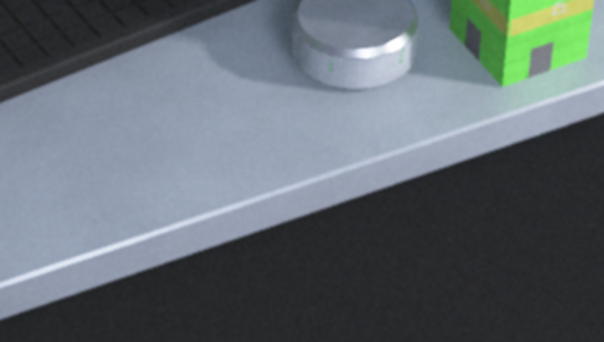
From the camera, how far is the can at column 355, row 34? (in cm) 113.0 centimetres
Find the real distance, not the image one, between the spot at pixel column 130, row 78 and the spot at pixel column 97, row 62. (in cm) 2.6 centimetres
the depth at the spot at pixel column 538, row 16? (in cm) 111.5 centimetres
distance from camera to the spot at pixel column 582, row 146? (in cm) 245.6 centimetres
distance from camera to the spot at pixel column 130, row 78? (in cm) 115.2 centimetres
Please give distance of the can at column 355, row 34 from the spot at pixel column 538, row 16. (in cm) 12.0 centimetres
